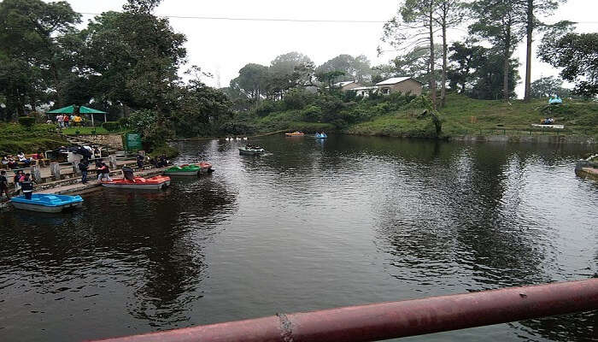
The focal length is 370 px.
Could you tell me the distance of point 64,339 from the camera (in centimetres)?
1149

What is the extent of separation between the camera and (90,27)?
208ft

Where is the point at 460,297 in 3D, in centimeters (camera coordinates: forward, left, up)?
(233, -101, -79)

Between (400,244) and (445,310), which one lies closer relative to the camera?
(445,310)

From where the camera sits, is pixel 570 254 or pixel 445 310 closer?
pixel 445 310

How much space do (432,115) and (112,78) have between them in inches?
2086

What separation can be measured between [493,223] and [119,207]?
23681 millimetres

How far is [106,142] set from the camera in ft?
139

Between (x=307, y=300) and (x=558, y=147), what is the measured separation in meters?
53.2

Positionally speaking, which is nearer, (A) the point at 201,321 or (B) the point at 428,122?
(A) the point at 201,321

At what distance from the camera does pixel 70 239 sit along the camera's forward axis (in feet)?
63.1

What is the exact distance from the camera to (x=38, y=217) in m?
22.6

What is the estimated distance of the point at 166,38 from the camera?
131 ft

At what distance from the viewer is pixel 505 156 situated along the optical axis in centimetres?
4556

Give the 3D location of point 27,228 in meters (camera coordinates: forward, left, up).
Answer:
(20.77, 15.05, -3.20)

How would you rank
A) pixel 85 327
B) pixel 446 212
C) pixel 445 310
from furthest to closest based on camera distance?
pixel 446 212, pixel 85 327, pixel 445 310

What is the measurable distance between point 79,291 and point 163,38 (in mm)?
32299

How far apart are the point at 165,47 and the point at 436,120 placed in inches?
1803

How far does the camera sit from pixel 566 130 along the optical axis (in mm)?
59312

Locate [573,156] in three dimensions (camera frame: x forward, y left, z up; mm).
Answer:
(44688, -32804, 1786)

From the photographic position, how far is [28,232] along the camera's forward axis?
20.1m

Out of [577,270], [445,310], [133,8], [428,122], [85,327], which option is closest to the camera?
[445,310]

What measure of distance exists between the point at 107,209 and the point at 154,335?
84.4 ft
